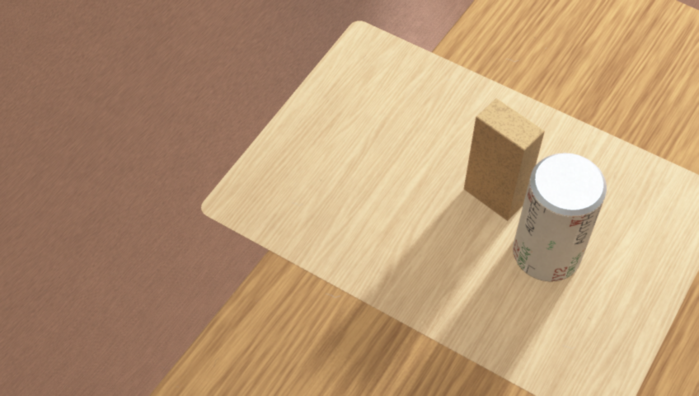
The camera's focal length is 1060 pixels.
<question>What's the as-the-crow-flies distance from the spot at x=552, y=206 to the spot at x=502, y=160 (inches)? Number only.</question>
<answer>3.5</answer>
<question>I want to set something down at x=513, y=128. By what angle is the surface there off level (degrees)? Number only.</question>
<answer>0</answer>
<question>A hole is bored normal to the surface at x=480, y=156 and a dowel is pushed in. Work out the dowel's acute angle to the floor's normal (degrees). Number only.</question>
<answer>90</answer>
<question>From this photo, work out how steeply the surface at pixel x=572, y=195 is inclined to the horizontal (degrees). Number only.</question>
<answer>0</answer>
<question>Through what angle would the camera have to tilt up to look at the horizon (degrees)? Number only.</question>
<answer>56</answer>
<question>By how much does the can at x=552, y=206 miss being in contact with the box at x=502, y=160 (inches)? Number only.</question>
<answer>0.7</answer>
